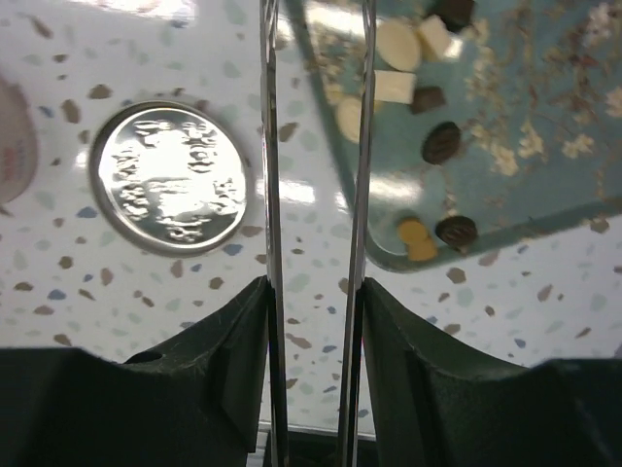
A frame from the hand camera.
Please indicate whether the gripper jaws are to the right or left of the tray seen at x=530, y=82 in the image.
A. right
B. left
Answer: B
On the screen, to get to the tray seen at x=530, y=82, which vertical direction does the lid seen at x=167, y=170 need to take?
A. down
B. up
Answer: B
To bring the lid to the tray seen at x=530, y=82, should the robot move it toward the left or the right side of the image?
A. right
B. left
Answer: A
